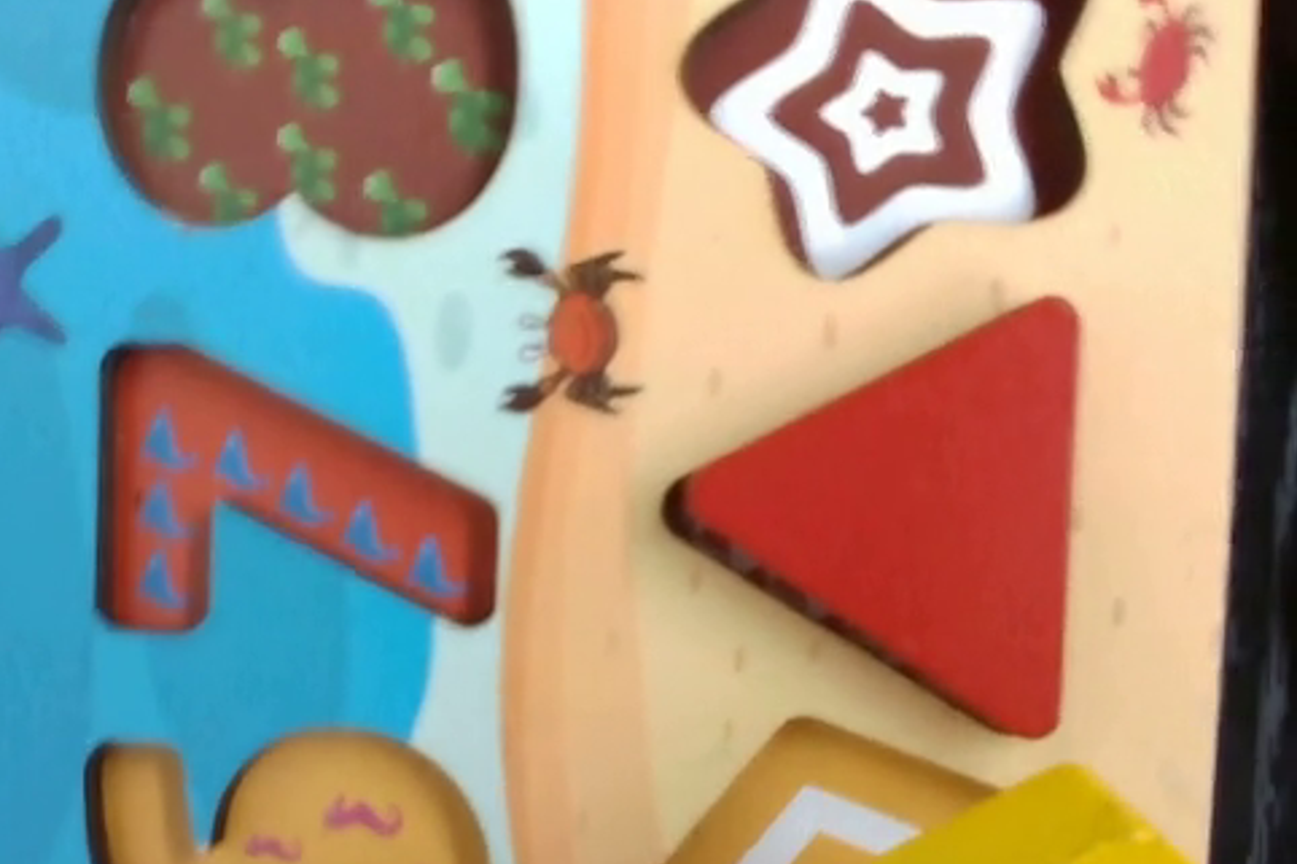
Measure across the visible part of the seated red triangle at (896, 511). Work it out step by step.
True size ≈ 3.2 cm
Edge pixels: (668, 501), (1068, 519)
Size in the image = √((1068 − 668)² + (519 − 501)²) = 400 px
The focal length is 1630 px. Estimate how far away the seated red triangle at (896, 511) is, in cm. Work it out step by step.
Depth = focal length × true size / size in the image = 1630 × 3.2 / 400 = 13.0 cm
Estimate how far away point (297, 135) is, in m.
0.150
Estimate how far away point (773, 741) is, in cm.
14.2
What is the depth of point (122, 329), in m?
0.151
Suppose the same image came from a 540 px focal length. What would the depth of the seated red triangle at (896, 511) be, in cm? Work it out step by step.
Depth = focal length × true size / size in the image = 540 × 3.2 / 400 = 4.3 cm
